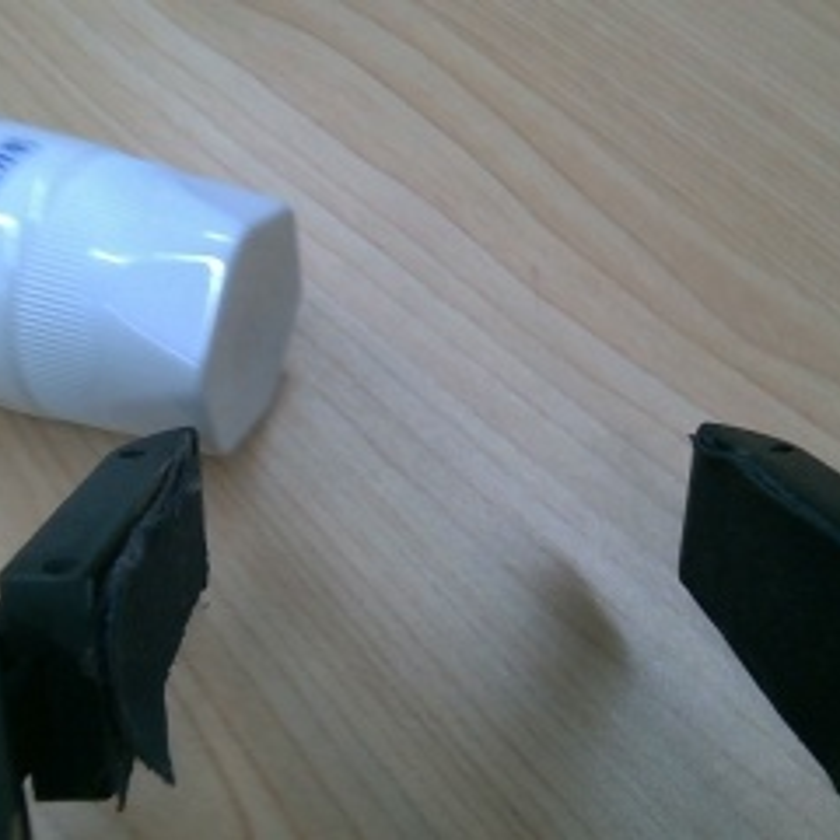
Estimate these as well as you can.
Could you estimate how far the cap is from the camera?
around 96 millimetres

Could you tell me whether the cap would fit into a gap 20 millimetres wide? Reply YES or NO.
NO

